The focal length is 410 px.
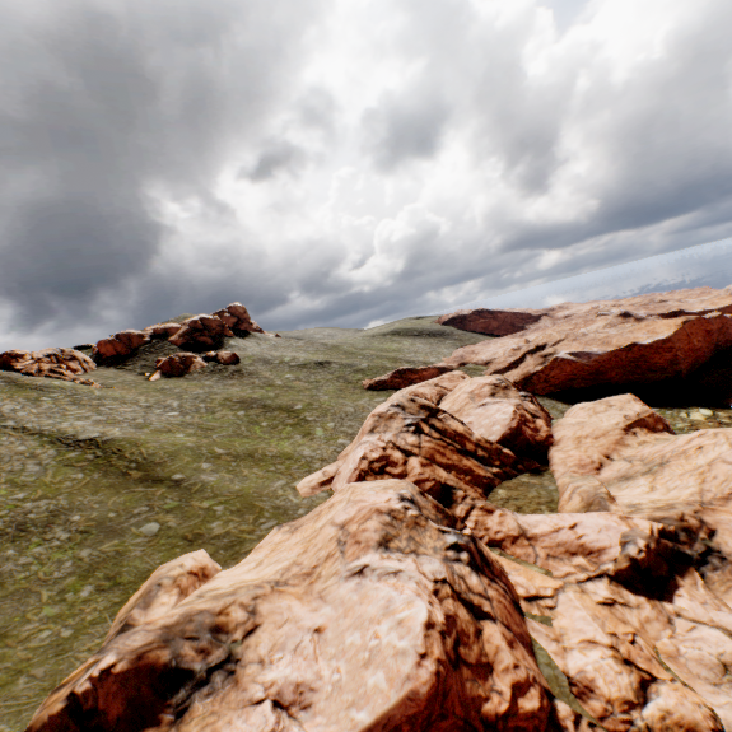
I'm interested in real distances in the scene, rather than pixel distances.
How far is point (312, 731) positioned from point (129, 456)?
29.8 m

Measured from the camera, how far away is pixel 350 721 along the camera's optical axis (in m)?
13.1

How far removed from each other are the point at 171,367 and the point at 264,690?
59442 mm

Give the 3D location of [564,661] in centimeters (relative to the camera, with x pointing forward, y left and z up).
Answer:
(1879, -945, -1412)

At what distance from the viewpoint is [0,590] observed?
21897 mm

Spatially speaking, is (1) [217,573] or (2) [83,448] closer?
(1) [217,573]

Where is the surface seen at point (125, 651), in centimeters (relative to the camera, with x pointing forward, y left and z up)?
(1572, 955, -1137)

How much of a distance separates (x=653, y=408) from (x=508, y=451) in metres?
27.7

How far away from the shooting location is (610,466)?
35.9m

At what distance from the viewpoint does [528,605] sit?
22.2 meters

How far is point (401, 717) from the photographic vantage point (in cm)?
1241

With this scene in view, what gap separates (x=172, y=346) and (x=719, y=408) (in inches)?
3235

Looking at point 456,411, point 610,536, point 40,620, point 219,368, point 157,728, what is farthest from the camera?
point 219,368

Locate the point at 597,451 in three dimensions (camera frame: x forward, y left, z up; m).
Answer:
(37.56, -21.56, -8.07)

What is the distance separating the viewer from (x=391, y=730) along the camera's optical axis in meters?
12.4

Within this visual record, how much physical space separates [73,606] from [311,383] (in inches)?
1753

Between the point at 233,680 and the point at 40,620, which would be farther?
the point at 40,620

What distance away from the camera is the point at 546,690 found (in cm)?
1627

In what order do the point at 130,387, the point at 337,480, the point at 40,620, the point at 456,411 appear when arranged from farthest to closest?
the point at 130,387 > the point at 456,411 > the point at 337,480 > the point at 40,620

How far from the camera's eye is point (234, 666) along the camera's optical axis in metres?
16.1

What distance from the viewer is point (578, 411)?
4730cm

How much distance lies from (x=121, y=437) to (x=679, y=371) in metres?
73.5
